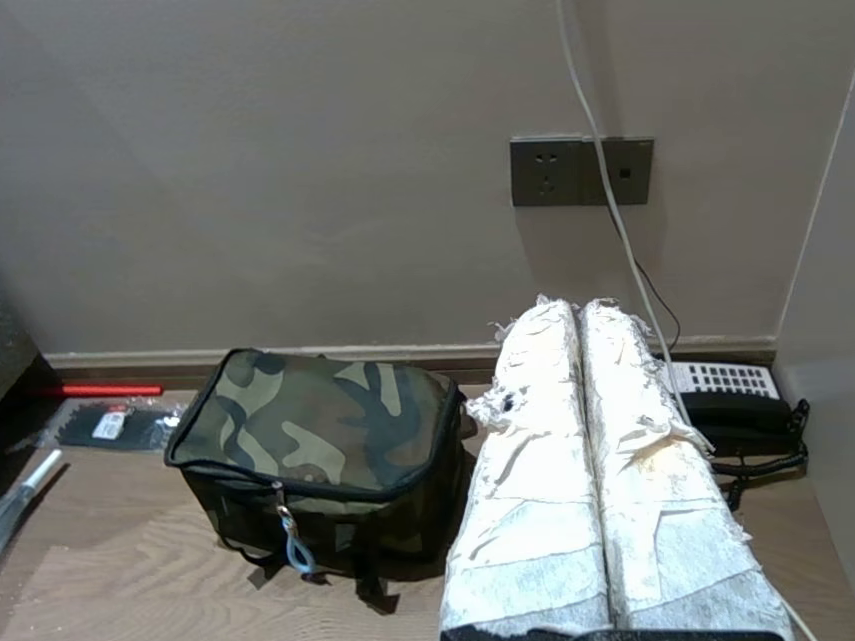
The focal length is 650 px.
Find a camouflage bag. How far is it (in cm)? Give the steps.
Pixel: (318, 440)
Edge pixels: (286, 560), (351, 361)
Span in pixels = √((351 - 286)² + (560 - 361)²) = 209 px
Real span ≈ 25.6 cm
Distance from the camera = focal length × real span / span in pixels = 650 × 25.6 / 209 = 79.6 cm
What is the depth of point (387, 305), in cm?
96.6
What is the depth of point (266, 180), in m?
0.821
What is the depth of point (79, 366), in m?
1.039
